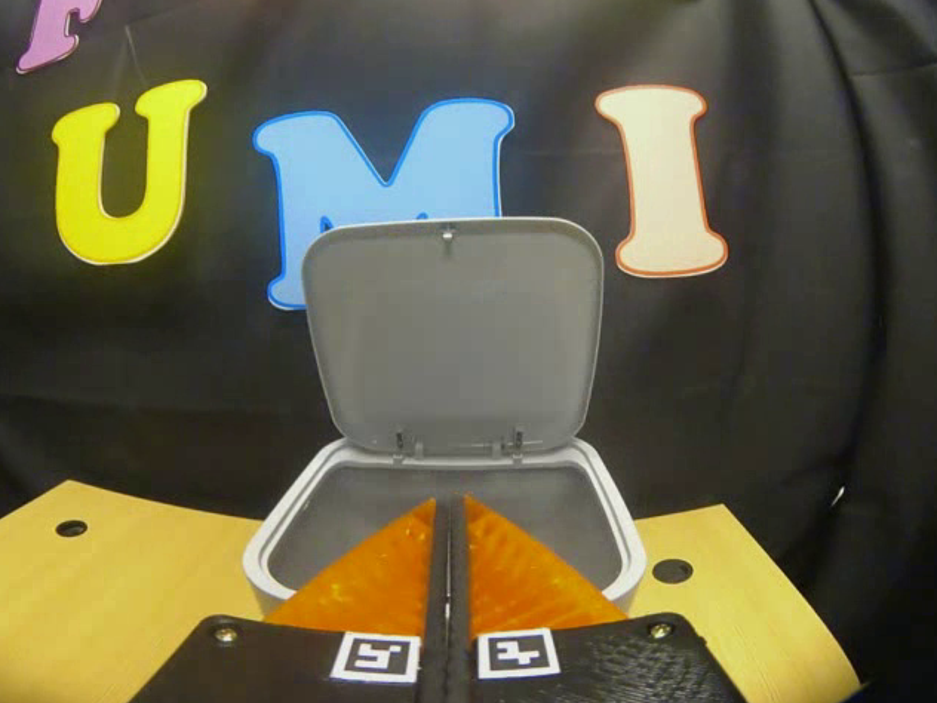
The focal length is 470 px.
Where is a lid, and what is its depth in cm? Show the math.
Position in the image: (455, 301)
Edges: (313, 340), (597, 333)
Span in the image = sqrt((597 - 313)**2 + (340 - 333)**2) = 284 px
Actual span ~ 20.6 cm
Depth = focal length * actual span / span in the image = 470 * 20.6 / 284 = 34.1 cm
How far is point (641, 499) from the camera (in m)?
0.624
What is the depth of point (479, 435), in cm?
35.6
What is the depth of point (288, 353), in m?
0.597
